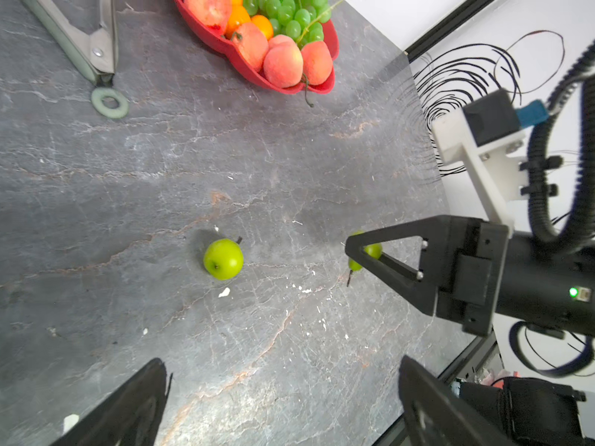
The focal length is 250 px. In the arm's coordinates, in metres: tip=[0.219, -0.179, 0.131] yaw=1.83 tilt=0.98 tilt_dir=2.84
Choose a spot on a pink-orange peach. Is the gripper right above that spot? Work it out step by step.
Pink-orange peach: at (317, 54)
Going straight down, the gripper lands at: (177, 343)
Error right in the picture ~ 0.104 m
Error up in the picture ~ 0.287 m
Picture right, in the arm's axes = (cos(yaw), sin(yaw)) = (cos(1.83), sin(1.83)) = (-0.256, 0.967)
Picture up, in the arm's axes = (-sin(yaw), cos(yaw)) = (-0.967, -0.256)
Move = error right * picture right + error up * picture up = 0.104 * (-0.256, 0.967) + 0.287 * (-0.967, -0.256) = (-0.304, 0.027) m
New position = tip + move = (0.219, -0.179) + (-0.304, 0.027) = (-0.085, -0.152) m
Length of the move = sqrt((-0.304)**2 + 0.027**2) = 0.305 m
Lined up (within 0.02 m)? 0.305 >= 0.02, so no
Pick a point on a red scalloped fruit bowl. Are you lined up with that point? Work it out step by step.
Red scalloped fruit bowl: at (217, 42)
Going straight down, the gripper lands at: (177, 343)
Error right in the picture ~ -0.006 m, after correcting for the viewing angle (in raw pixels, the point is right of the landing spot)
Error up in the picture ~ 0.239 m
Picture right, in the arm's axes = (cos(yaw), sin(yaw)) = (cos(1.83), sin(1.83)) = (-0.256, 0.967)
Picture up, in the arm's axes = (-sin(yaw), cos(yaw)) = (-0.967, -0.256)
Move = error right * picture right + error up * picture up = -0.006 * (-0.256, 0.967) + 0.239 * (-0.967, -0.256) = (-0.230, -0.067) m
New position = tip + move = (0.219, -0.179) + (-0.230, -0.067) = (-0.011, -0.246) m
Length of the move = sqrt((-0.230)**2 + (-0.067)**2) = 0.240 m
Lined up (within 0.02 m)? 0.240 >= 0.02, so no
